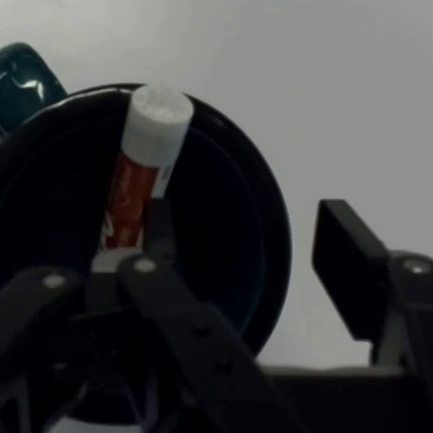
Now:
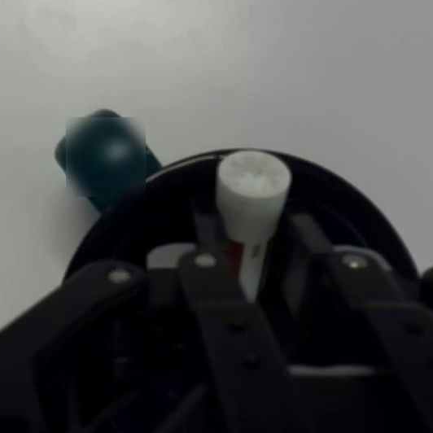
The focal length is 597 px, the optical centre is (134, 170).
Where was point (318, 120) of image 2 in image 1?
[216, 83]
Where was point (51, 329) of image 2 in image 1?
on the gripper
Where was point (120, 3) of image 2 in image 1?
out of view
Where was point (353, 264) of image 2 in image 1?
on the gripper
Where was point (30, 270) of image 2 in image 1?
out of view
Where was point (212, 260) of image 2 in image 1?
on the gripper
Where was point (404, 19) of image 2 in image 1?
[296, 0]
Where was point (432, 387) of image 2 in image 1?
on the gripper
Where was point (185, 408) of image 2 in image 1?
on the gripper
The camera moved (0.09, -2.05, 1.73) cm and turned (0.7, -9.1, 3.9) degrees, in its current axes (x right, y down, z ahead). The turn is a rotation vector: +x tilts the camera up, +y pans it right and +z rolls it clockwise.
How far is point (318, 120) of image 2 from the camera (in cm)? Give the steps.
Match in image 1: (216, 83)
Lens distortion: small
Without the rotation = (216, 83) rotated by (-0.7, 9.1, -3.9) degrees = (309, 79)
Parallax in y = 79 - 120 = -41 px
Pixels from centre = 79 - 170 = -91 px
Depth = (focal length × move down - pixels from centre × move ahead) / parallax = (597 × (-2.05) - (-91) × 1.73) / (-41) = (-1223.85 - (-157.43)) / (-41) = -1066.42 / (-41) = 26.0 cm
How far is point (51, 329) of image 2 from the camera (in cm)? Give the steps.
Match in image 1: it moves with the camera, so can't triangulate
Depth by eye ≈ 10.3 cm
